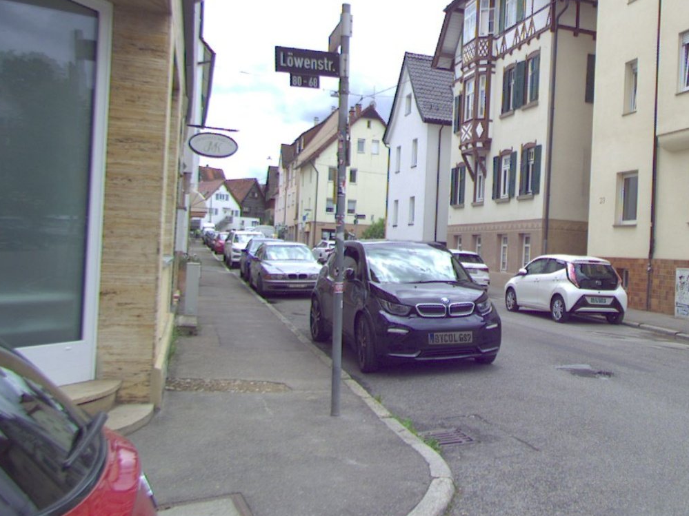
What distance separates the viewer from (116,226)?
5771mm

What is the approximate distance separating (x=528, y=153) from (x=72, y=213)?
66.9 feet

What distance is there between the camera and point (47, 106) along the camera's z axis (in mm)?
5289

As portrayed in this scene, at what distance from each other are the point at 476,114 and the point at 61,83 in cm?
2321

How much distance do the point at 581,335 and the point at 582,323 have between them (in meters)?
2.43

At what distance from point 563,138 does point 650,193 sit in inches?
245

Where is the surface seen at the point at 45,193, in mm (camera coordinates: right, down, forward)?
(-2149, -458, 5399)

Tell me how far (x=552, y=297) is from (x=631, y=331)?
216cm

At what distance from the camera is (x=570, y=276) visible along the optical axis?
14184mm

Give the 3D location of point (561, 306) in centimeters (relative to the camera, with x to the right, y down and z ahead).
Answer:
(472, 102, 1440)

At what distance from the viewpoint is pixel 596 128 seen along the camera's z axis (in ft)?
63.5

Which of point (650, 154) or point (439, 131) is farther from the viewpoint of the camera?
point (439, 131)

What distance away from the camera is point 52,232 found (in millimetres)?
5569

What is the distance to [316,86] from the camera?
18.6 feet

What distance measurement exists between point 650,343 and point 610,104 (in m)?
9.93

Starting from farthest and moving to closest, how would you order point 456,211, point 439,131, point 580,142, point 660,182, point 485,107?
point 439,131 → point 456,211 → point 485,107 → point 580,142 → point 660,182

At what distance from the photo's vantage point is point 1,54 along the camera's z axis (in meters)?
4.98

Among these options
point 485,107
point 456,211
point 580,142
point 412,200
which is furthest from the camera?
point 412,200

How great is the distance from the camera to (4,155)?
5054mm

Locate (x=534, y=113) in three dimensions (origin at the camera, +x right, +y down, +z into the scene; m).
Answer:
(6.70, -4.94, 23.39)

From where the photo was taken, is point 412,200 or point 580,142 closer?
point 580,142

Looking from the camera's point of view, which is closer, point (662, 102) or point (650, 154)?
point (662, 102)

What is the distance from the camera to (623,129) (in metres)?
18.1
